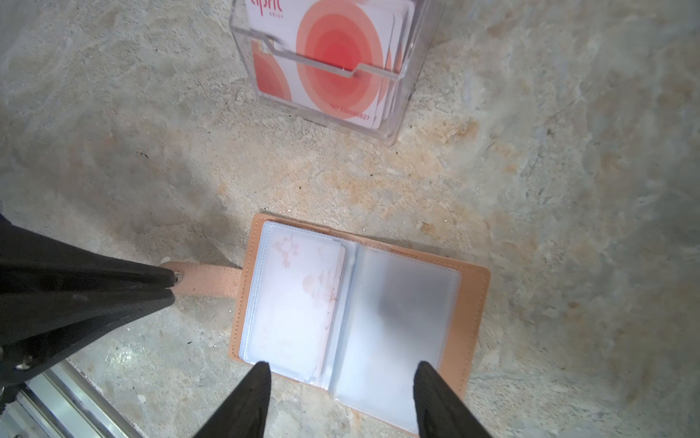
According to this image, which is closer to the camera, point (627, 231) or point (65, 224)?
point (627, 231)

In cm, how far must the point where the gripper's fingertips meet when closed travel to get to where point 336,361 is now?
7.6

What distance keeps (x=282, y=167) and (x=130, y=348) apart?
0.194 meters

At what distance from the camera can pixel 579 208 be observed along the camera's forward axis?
0.478ft

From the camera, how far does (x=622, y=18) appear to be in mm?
141

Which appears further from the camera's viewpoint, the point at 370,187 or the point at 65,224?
the point at 65,224

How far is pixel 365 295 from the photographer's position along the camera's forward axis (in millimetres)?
163

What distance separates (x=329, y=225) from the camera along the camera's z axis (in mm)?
177

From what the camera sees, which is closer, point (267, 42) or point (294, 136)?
point (267, 42)

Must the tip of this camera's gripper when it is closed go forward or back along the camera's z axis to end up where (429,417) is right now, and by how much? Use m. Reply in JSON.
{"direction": "back", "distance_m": 0.017}

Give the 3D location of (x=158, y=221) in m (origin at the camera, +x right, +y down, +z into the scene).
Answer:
(-0.152, -0.009, 0.205)

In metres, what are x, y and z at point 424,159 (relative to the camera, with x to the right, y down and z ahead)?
(0.056, -0.045, 0.163)

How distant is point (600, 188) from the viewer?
144 mm

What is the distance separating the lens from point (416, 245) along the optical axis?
0.540 ft

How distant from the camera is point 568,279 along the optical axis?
5.77 inches

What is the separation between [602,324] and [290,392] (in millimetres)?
203

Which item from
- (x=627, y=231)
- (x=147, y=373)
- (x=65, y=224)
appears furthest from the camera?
(x=65, y=224)

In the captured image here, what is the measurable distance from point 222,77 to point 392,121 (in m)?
0.141

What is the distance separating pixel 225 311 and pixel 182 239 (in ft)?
0.214

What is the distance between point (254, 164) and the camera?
18.8 centimetres

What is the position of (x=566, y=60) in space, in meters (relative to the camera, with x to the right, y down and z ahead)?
(0.136, -0.096, 0.147)

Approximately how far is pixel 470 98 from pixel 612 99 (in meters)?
0.076

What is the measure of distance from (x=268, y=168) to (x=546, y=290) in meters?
0.199

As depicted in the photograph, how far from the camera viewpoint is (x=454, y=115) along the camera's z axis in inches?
6.28

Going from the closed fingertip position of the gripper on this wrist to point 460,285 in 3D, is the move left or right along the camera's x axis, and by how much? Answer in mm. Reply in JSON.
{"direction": "right", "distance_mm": 72}

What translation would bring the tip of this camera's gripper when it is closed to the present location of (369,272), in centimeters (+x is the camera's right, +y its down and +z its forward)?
(1.9, -2.6, 6.7)

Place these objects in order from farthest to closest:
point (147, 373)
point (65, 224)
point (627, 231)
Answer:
point (65, 224)
point (147, 373)
point (627, 231)
